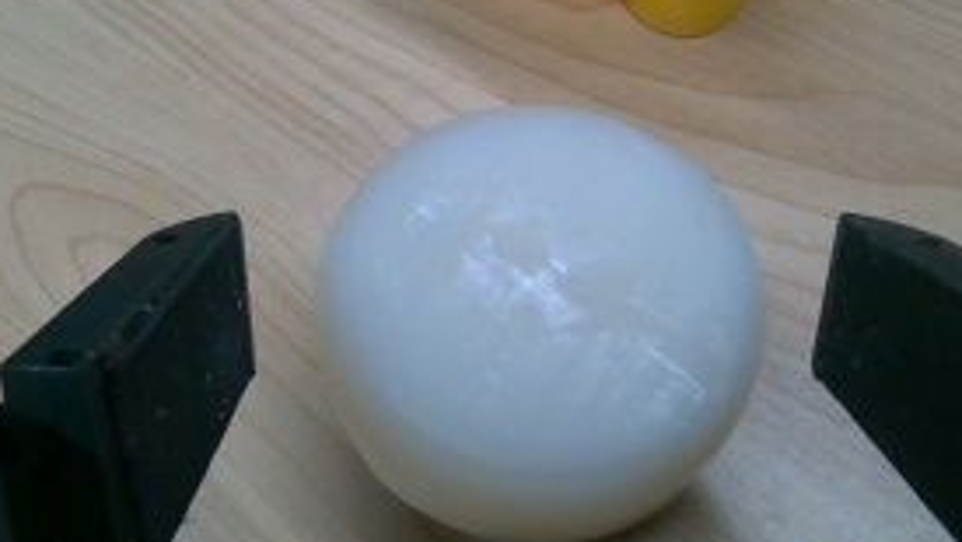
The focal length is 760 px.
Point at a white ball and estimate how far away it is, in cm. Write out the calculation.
Location: (540, 274)
Endpoints: (323, 326), (757, 326)
Span in pixels = 757 - 323 = 434 px
Physical span ≈ 5.9 cm
Distance from the camera = focal length * physical span / span in pixels = 760 * 5.9 / 434 = 10.3 cm
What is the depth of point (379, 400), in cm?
9.9
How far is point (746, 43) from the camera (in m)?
0.178
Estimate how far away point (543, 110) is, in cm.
12.3
